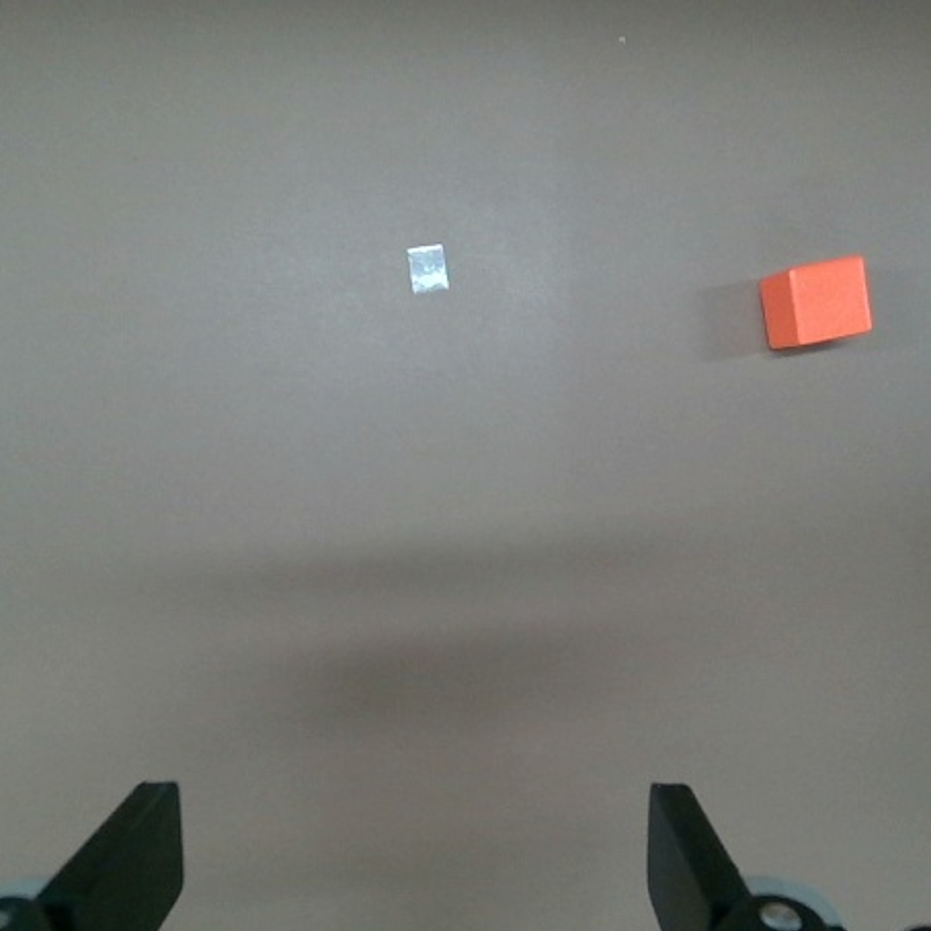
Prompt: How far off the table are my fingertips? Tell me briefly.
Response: The fingertips are 15.7 in off the table.

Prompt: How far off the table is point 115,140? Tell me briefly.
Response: Measured up from the table, point 115,140 is at 0.0 in.

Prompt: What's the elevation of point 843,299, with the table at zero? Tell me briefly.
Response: Relative to the table, the height of point 843,299 is 1.9 in.

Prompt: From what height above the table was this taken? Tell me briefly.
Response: The camera is 21.8 in above the table.

